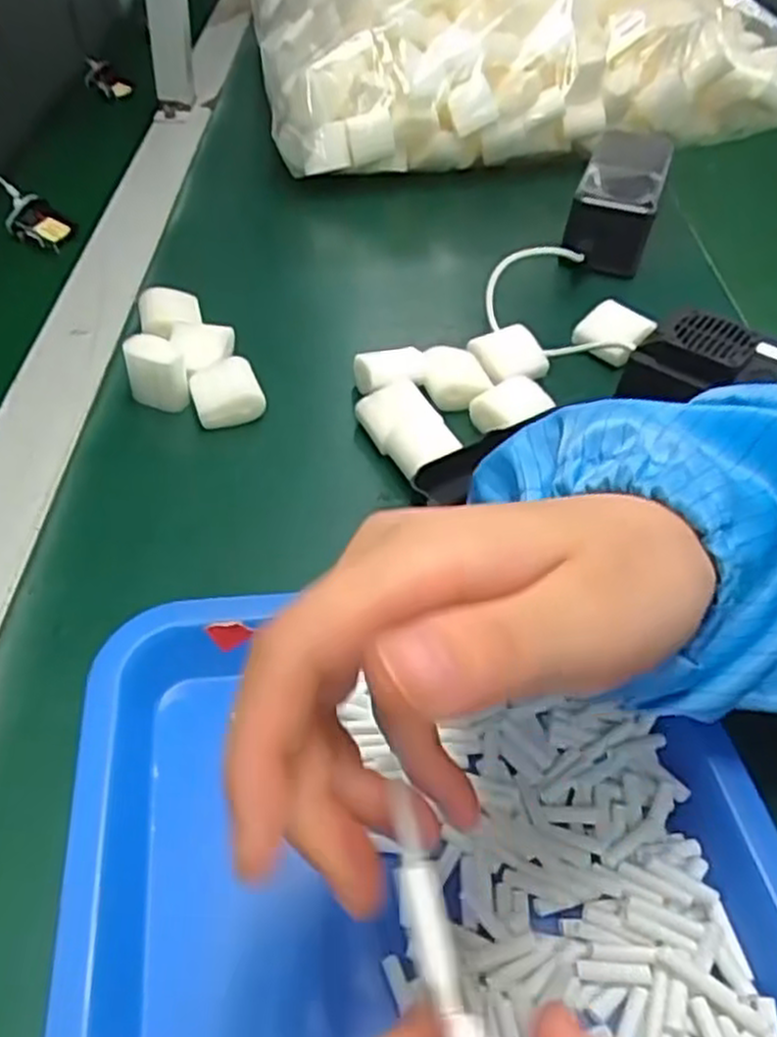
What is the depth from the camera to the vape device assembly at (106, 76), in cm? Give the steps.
Edge pixels: (85, 61), (132, 94)
Physical span across the view ~ 6.0 cm
Span in the image = sqrt((132 - 85)**2 + (94 - 61)**2) = 57 px
Focal length ~ 780 px
Distance = focal length * physical span / span in the image = 780 * 6.0 / 57 = 82.1 cm
